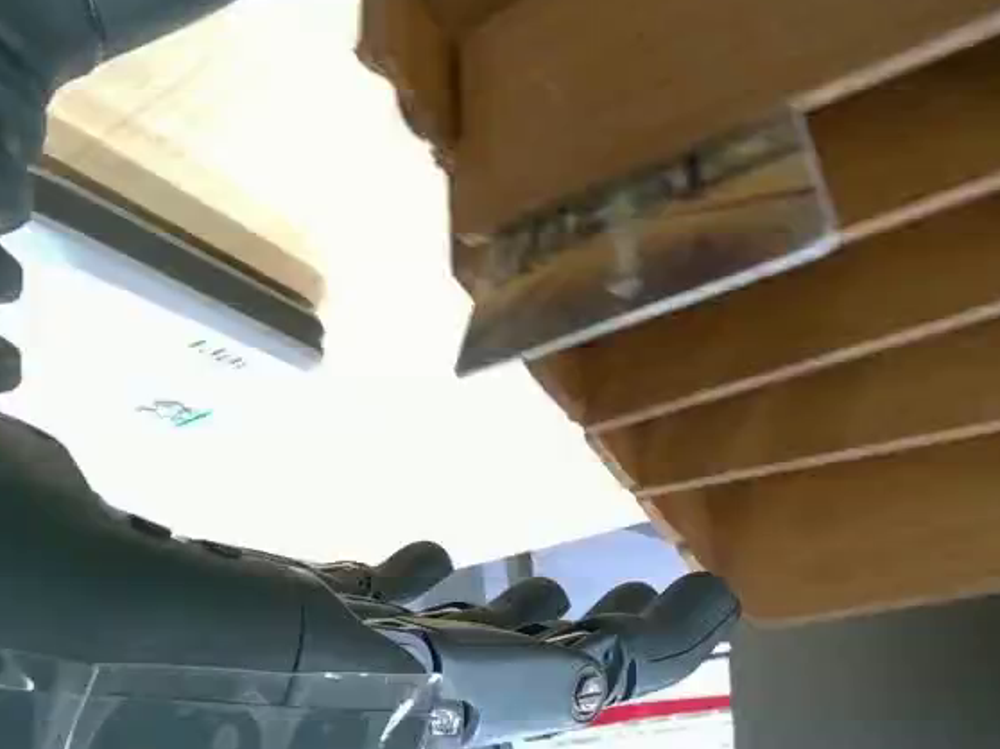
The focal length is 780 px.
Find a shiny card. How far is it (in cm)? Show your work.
Position in the image: (644, 242)
Opposite edges: (473, 313), (820, 171)
Apparent size = sqrt((820 - 473)^2 + (313 - 171)^2) = 375 px
Physical size ≈ 5.4 cm
Distance from the camera = focal length * physical size / apparent size = 780 * 5.4 / 375 = 11.2 cm
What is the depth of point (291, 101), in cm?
21.0
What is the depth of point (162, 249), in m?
0.24
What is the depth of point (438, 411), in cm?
41.5
